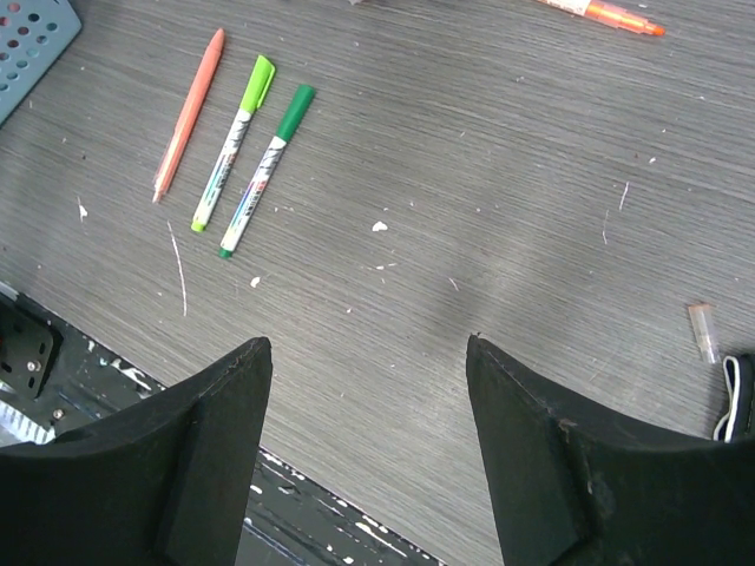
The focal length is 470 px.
Input: sideways offset the light green pen @ column 263, row 73 vs gripper
Output: Around 0.077 m to the left.
Input: Please estimate how far the blue basket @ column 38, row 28 lies ahead of the gripper tips along its pointing axis.
Output: 0.328 m in the pointing direction.
Input: How far are the fingers' ends from the green cap @ column 304, row 93?
Output: I'd put it at 0.243 m.
Input: What's the remaining forward stroke to the light green pen @ column 263, row 73?
Output: About 0.257 m.
Input: how much do we shift the wrist sideways to center the fingers on the blue basket
Output: Approximately 0.275 m to the left.
